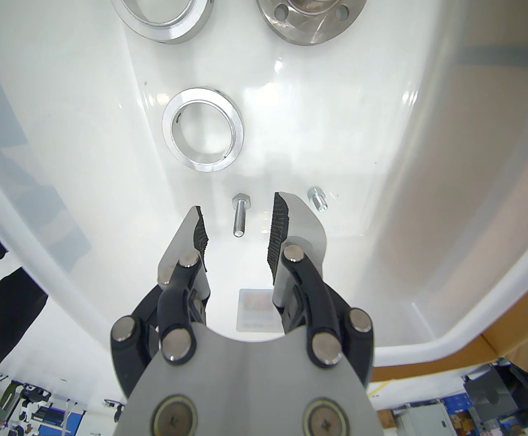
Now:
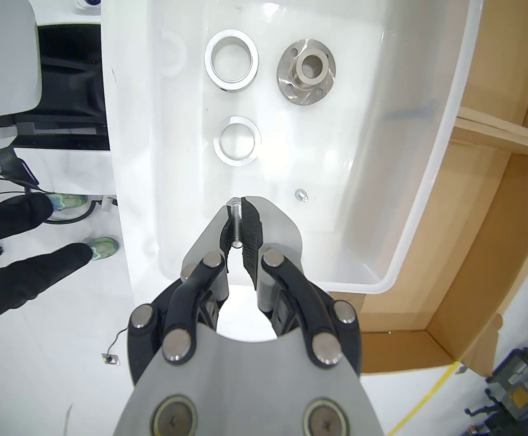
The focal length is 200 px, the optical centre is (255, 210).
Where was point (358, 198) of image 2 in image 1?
[406, 197]
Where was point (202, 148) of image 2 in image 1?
[157, 145]
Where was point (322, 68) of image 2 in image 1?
out of view
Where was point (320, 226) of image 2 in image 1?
[345, 230]
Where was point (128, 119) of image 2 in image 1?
[44, 121]
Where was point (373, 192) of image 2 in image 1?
[439, 198]
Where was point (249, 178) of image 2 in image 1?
[236, 180]
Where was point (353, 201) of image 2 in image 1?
[398, 198]
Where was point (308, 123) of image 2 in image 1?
[323, 78]
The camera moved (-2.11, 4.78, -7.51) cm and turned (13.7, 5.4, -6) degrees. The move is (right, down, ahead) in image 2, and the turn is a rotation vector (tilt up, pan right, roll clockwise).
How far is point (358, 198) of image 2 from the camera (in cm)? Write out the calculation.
In image 1: (406, 197)
Lens distortion: too large to triangulate
Estimated depth ≈ 21.7 cm
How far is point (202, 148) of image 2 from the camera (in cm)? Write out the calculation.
In image 1: (157, 145)
Lens distortion: small
With the camera's turn undone = (157, 145) rotated by (-13.7, -5.4, 6) degrees = (144, 182)
Shift in x = 144 - 202 = -58 px
Pixels from centre = 144 - 255 = -111 px
Depth = (focal length × move right - pixels from centre × move ahead) / shift = (200 × (-2.11) - (-111) × (-7.51)) / (-58) = (-422 - 833.61) / (-58) = -1255.61 / (-58) = 21.6 cm
